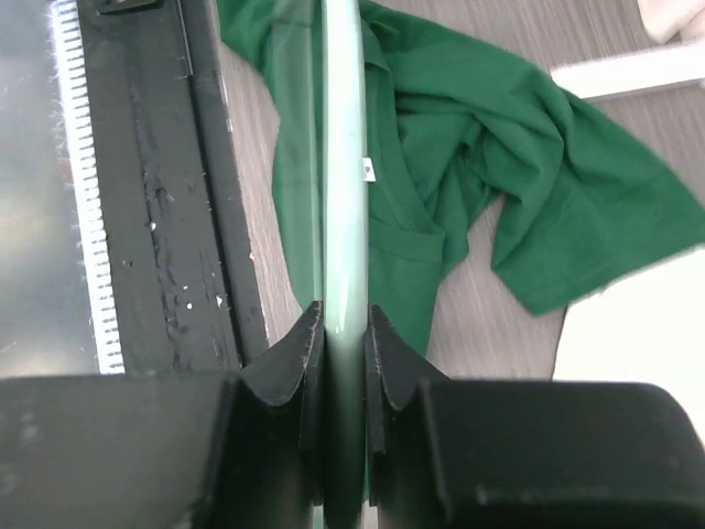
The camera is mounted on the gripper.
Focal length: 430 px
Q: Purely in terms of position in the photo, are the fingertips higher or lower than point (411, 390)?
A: In the photo, the fingertips appear higher than point (411, 390).
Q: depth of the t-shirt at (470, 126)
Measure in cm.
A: The t-shirt at (470, 126) sits about 39.4 cm away.
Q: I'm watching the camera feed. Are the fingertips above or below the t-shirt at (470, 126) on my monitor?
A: The fingertips appear below the t-shirt at (470, 126) in the picture.
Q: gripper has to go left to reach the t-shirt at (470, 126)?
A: no
